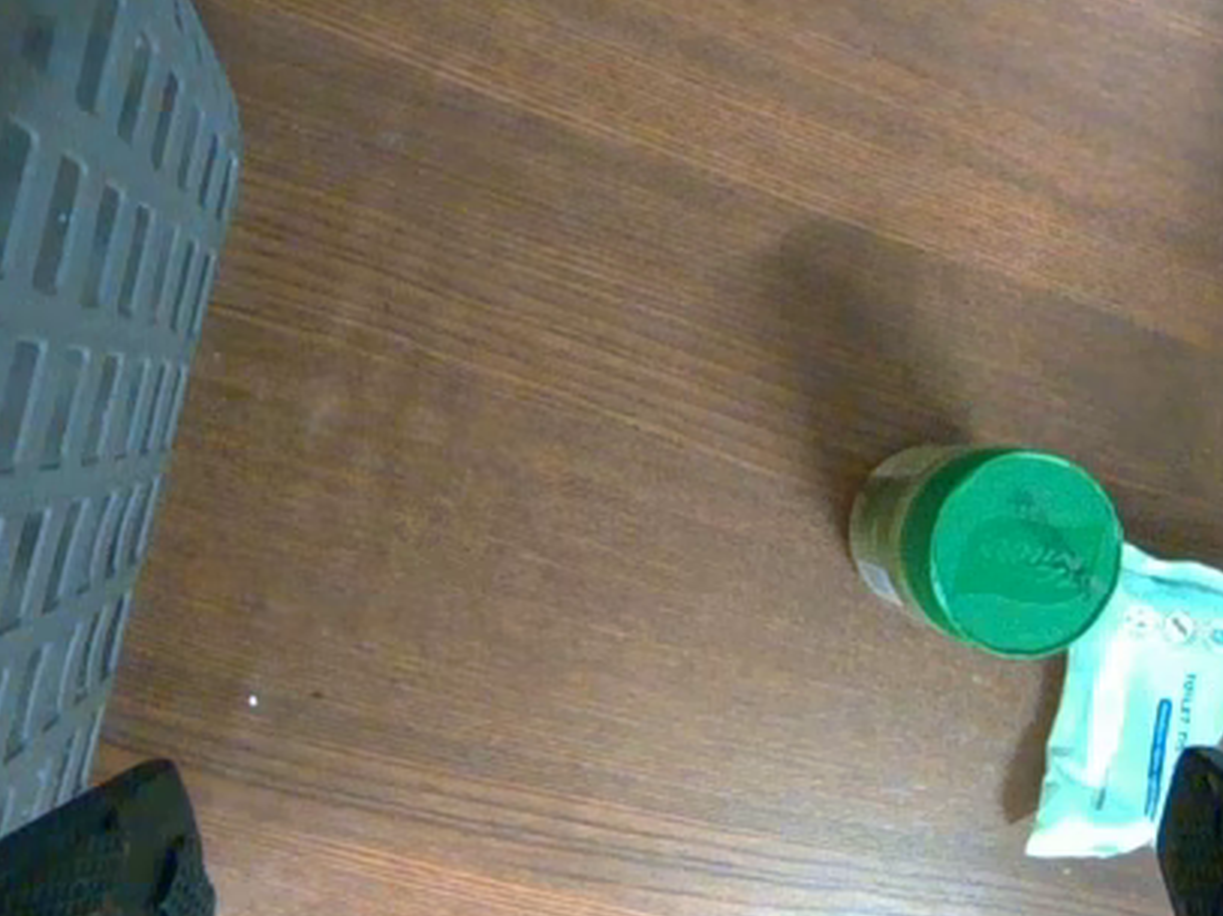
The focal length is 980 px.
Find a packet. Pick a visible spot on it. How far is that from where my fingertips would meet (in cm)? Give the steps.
Where the fingertips would meet: pixel (677, 809), depth ~ 9.5 cm
Packet: pixel (1161, 667), depth ~ 38.4 cm
Forward = object depth - fingertip depth = 38.4 - 9.5 = 28.9 cm
Right of the fingertips ~ 18.8 cm
Down from the fingertips ~ 4.7 cm
Distance = sqrt(forward**2 + right**2 + down**2) = sqrt(28.9**2 + 18.8**2 + 4.7**2) = 34.8 cm
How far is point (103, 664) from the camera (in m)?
0.327
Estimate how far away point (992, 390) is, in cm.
39.7
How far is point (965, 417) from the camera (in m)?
0.395
